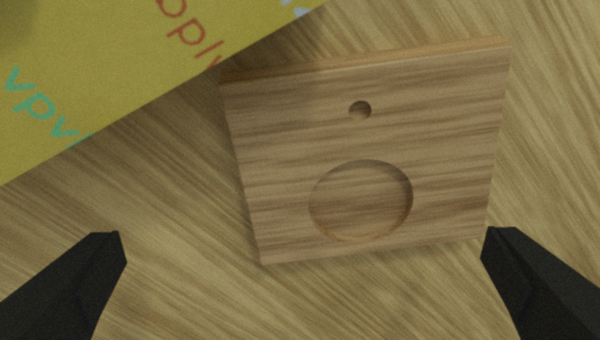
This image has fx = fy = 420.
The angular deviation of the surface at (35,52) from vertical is 90 degrees.
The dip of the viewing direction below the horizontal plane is 57 degrees.
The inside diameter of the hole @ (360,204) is 4 centimetres.
